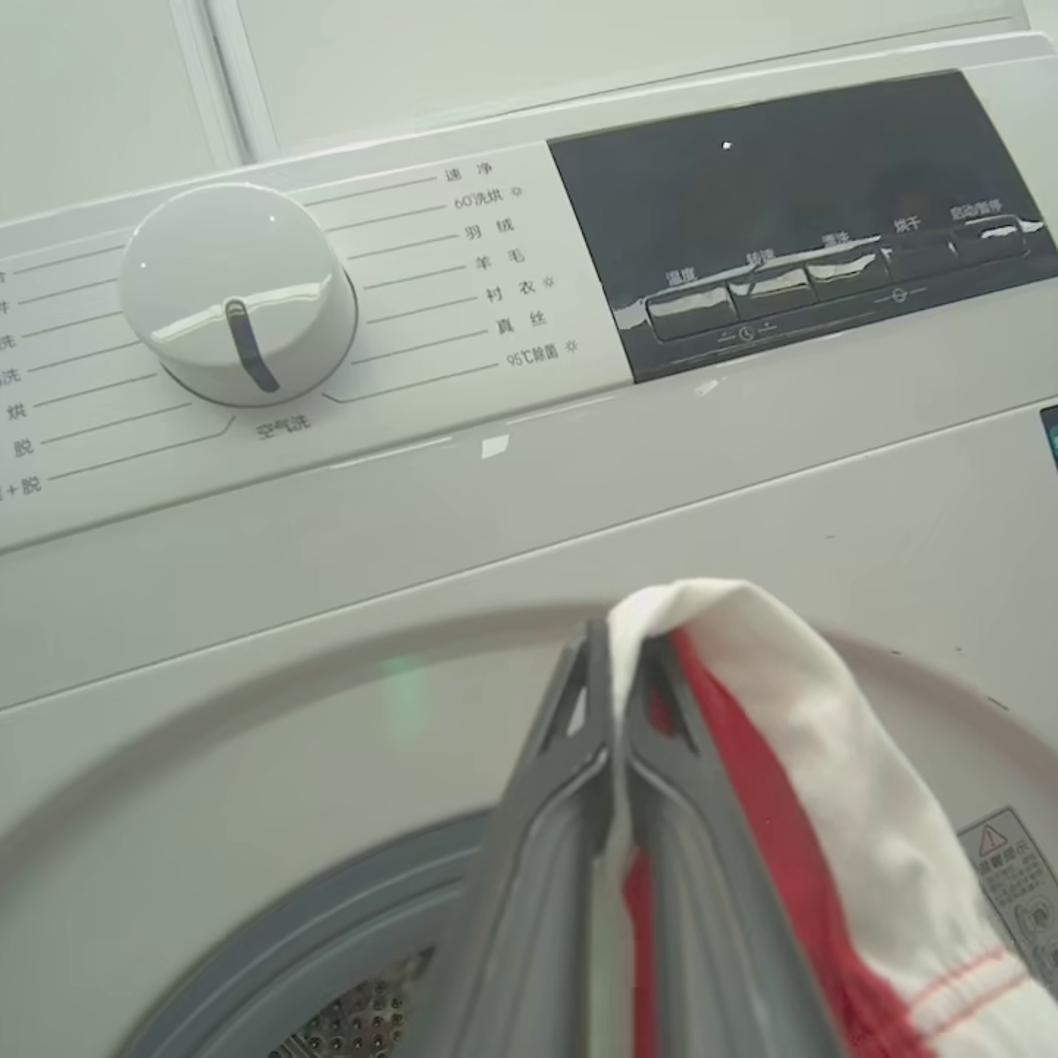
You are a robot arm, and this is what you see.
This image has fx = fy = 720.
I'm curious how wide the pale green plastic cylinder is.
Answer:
pale green plastic cylinder not visible
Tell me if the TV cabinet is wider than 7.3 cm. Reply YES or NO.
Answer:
can't see any TV cabinet
